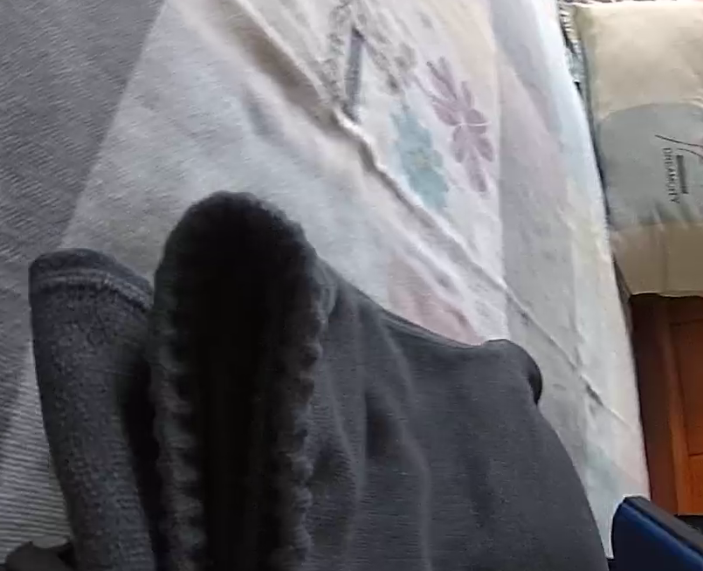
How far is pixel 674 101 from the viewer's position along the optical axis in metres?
1.059

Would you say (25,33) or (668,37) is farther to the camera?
(668,37)

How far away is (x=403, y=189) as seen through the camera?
32.3cm

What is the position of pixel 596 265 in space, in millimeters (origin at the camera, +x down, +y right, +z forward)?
(-31, 334, 849)

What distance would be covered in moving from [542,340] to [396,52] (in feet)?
0.892

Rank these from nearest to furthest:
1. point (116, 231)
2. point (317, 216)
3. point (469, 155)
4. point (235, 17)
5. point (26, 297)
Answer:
point (26, 297) < point (116, 231) < point (235, 17) < point (317, 216) < point (469, 155)

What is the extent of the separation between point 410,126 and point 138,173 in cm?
21.6

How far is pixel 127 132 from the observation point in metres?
0.162

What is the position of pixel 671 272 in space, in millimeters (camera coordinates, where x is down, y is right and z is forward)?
(-30, 549, 1025)

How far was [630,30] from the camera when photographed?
3.790ft

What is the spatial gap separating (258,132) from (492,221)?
0.271 metres

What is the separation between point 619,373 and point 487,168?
554 mm

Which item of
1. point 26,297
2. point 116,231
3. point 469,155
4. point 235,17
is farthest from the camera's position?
point 469,155

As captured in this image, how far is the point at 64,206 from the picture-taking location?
0.141 meters

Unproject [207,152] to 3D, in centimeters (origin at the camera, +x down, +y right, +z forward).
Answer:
(-4.0, -4.4, 19.0)

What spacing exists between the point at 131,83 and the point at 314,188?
0.309ft

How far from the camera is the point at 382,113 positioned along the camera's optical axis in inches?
12.55

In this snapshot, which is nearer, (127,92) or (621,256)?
(127,92)

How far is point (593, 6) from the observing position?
1.247 metres

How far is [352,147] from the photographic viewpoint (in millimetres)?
280

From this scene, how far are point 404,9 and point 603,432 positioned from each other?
1.730 feet

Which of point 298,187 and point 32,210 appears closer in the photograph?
point 32,210

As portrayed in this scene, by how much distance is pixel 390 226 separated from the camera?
0.302m
